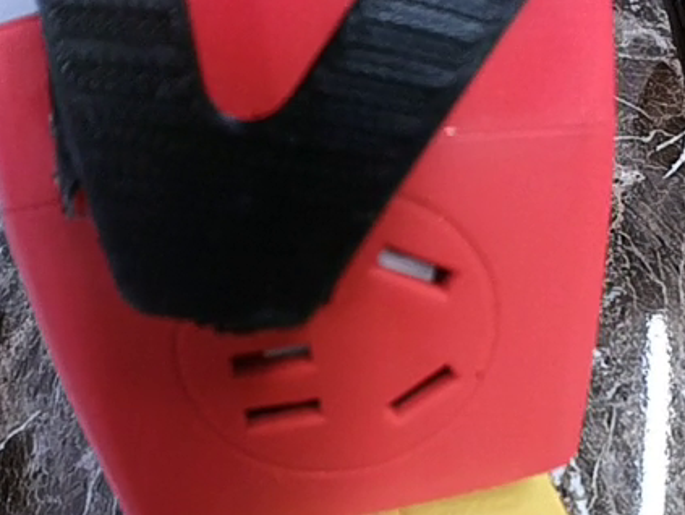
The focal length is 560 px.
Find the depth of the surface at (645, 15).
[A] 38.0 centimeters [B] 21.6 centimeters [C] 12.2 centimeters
A
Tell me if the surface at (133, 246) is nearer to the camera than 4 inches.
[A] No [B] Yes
B
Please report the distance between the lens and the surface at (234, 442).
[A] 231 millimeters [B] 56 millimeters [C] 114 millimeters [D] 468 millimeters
B
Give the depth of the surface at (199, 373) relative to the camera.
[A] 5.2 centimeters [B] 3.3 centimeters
A
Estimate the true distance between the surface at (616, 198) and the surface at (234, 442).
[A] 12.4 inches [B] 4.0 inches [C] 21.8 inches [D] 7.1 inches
A
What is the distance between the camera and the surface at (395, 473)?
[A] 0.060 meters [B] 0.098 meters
A
